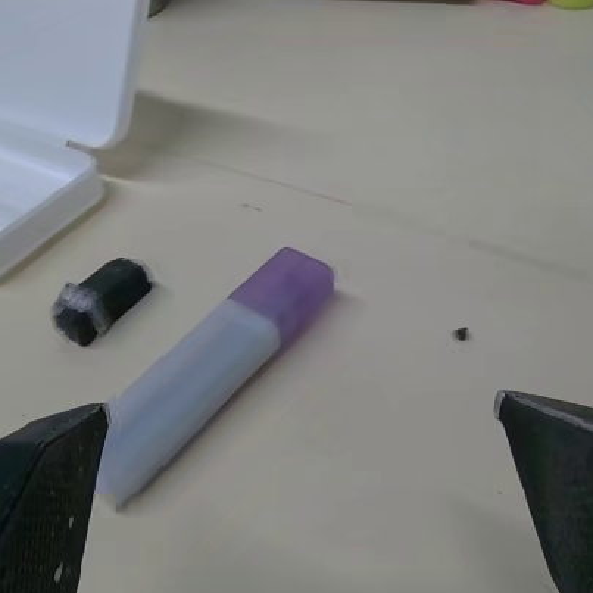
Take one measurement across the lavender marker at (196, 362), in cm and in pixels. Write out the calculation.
Actual size ≈ 2.6 cm
Opposite edges: (178, 344), (230, 396)
Size in pixels = sqrt((230 - 178)^2 + (396 - 344)^2) = 74 px
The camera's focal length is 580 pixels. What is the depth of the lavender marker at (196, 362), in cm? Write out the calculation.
Depth = focal length * actual size / size in pixels = 580 * 2.6 / 74 = 20.4 cm
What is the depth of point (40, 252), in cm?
25.8
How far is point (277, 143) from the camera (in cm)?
30.7
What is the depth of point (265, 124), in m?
0.322
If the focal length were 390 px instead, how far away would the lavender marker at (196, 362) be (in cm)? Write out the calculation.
Depth = focal length * actual size / size in pixels = 390 * 2.6 / 74 = 13.7 cm
